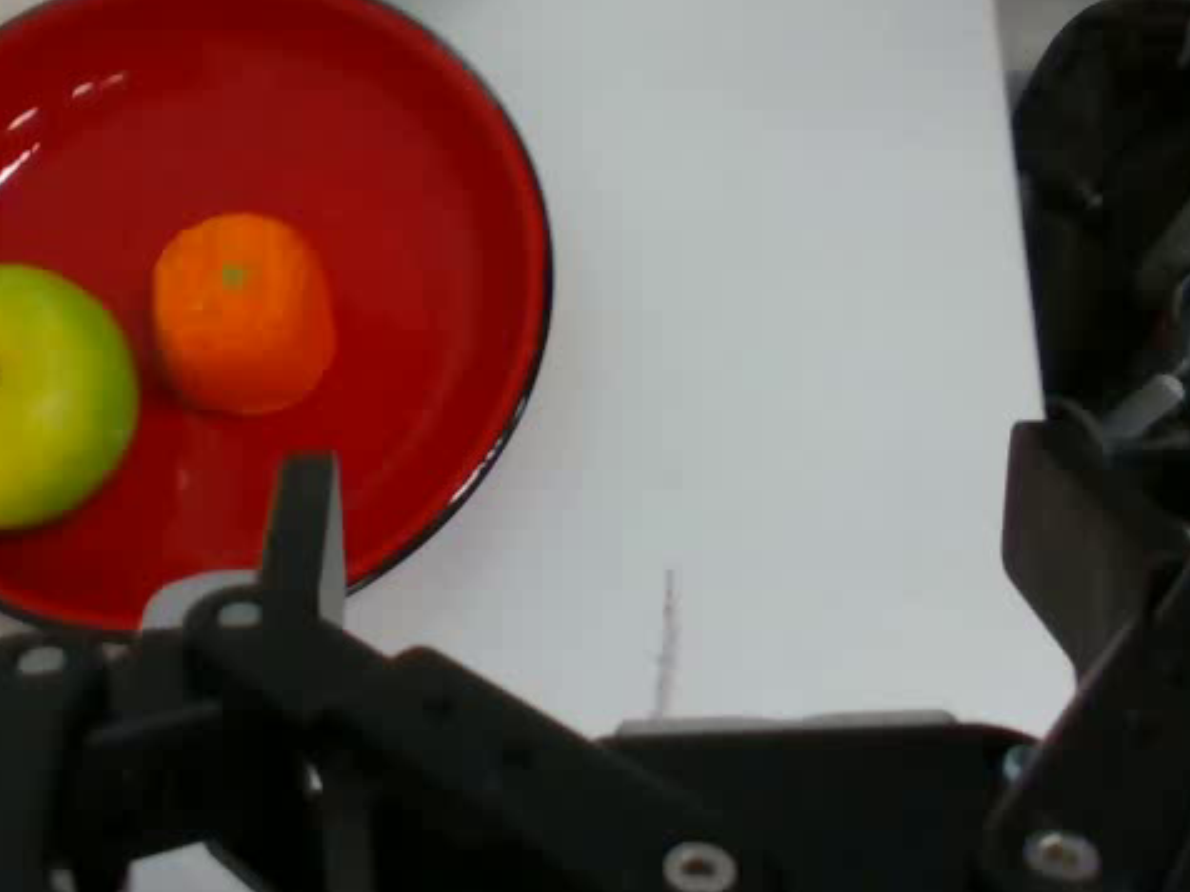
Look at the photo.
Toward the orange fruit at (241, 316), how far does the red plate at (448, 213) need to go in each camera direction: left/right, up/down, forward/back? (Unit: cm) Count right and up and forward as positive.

-6.6, -3.5, -4.7

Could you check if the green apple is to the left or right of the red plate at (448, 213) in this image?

left

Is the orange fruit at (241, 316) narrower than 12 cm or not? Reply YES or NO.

YES

